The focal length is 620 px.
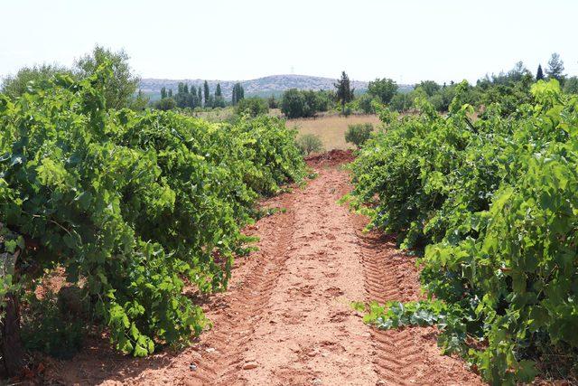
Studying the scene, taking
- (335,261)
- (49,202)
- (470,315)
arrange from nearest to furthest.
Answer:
(49,202), (470,315), (335,261)

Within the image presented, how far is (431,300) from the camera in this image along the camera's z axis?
6.45m

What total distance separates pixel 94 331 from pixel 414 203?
214 inches

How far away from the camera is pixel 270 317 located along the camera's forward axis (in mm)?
6281

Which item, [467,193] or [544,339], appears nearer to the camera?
[544,339]

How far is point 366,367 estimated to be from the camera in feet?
16.5

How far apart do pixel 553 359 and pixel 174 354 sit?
10.4ft

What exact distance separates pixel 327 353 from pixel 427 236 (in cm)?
416

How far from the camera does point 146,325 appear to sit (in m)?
5.62

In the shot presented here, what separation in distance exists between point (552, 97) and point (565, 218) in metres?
2.11

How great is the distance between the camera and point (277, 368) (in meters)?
5.05

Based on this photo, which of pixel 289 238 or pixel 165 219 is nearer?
pixel 165 219

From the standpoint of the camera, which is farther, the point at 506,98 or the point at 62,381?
the point at 506,98

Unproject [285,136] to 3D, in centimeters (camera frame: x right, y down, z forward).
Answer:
(-10, -182, 1975)

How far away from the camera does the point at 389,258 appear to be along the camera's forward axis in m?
9.22

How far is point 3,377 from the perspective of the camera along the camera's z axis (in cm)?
469

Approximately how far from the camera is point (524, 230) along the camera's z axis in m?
3.85

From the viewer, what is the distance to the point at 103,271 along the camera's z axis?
5.00m

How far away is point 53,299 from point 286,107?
57.0 meters

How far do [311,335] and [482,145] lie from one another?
10.4 ft

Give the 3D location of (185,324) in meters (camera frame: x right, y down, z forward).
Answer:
(-0.94, 1.20, 5.60)

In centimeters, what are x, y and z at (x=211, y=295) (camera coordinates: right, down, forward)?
(-94, 124, 747)

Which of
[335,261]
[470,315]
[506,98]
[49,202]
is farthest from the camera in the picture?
[506,98]
